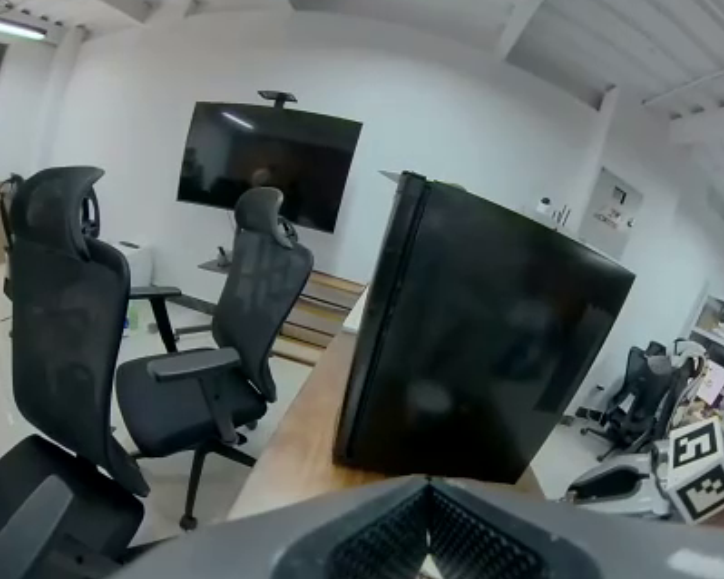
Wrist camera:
the spot at pixel x=374, y=498 compared to the spot at pixel x=467, y=278, nearer:
spot at pixel x=374, y=498
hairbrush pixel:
not in frame
depth of the dark screen at x=267, y=166 (centimeters):
171.8
